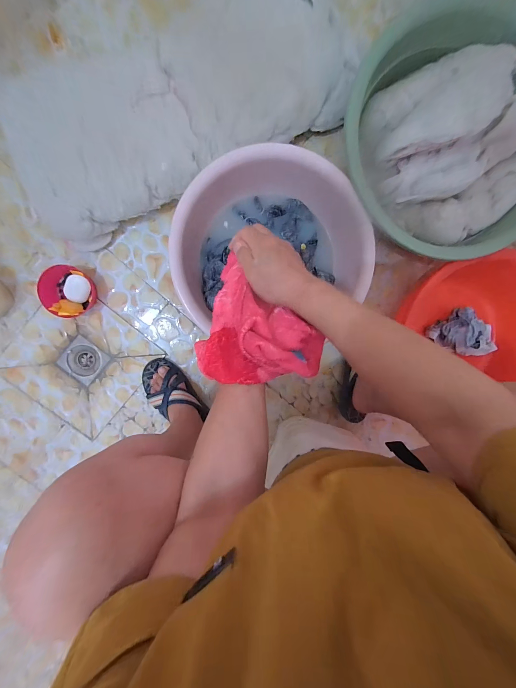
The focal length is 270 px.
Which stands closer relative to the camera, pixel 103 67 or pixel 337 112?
pixel 103 67

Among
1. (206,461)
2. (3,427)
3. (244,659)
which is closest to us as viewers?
(244,659)

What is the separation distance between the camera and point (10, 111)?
0.501 m

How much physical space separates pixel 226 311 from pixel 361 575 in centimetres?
28.4

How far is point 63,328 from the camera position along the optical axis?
2.157 ft

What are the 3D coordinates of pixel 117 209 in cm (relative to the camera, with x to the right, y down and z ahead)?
(-29.6, -28.2, 56.5)

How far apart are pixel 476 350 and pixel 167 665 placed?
83.0 cm

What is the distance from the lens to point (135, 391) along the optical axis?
691 mm

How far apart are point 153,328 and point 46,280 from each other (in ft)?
0.807

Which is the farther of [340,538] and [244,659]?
[340,538]

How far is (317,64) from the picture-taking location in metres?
0.535

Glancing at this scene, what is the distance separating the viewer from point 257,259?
1.065ft

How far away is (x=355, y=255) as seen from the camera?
56.2cm

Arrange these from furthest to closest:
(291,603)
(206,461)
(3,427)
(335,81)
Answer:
(3,427)
(335,81)
(206,461)
(291,603)

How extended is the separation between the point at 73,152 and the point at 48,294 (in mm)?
297

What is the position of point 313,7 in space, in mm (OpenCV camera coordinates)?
(109, -657, 525)

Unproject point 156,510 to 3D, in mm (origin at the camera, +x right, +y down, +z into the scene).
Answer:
(-98, 159, 257)

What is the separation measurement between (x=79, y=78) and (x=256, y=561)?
789 millimetres

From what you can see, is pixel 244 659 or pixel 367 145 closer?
pixel 244 659

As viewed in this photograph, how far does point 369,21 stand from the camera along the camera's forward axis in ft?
2.075

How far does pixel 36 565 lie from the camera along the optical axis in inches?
7.73

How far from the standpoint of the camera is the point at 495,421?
211mm

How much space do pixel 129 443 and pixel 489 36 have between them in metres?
0.985
